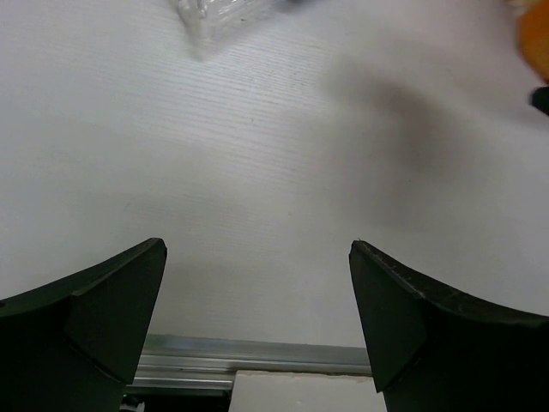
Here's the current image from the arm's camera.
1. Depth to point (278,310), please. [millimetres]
333
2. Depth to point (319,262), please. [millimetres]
335
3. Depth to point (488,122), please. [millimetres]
353
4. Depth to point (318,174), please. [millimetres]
322
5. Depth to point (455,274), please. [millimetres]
373
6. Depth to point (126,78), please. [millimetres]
275
